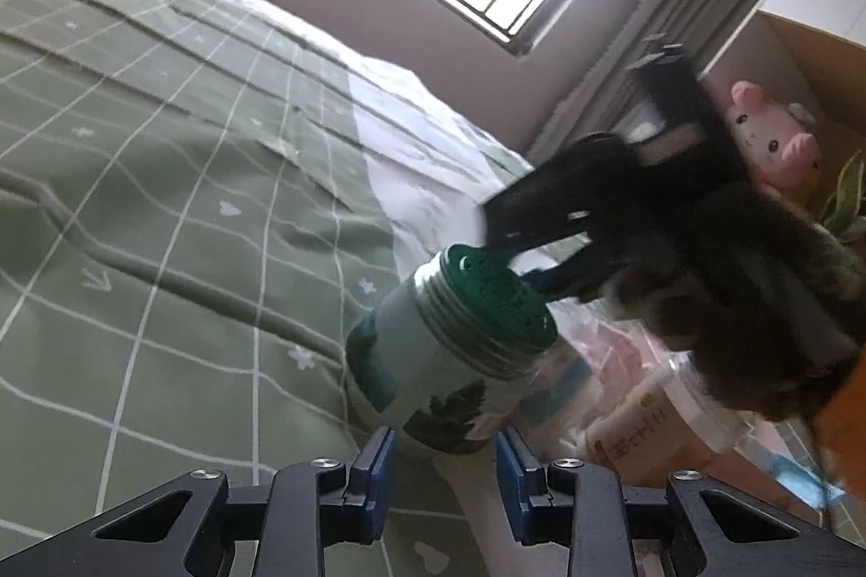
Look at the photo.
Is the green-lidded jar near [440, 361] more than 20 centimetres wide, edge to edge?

No.

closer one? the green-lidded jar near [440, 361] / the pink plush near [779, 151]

The green-lidded jar.

